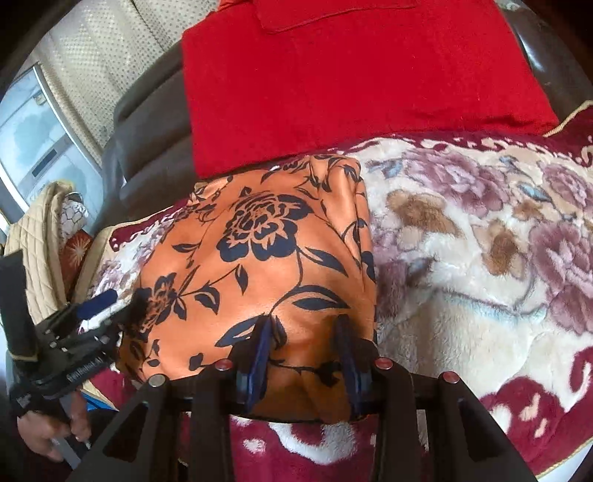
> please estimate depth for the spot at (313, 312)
11.2 cm
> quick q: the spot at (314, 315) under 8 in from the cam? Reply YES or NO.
YES
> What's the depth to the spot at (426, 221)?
15.8 cm
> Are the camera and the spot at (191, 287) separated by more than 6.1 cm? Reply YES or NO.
YES
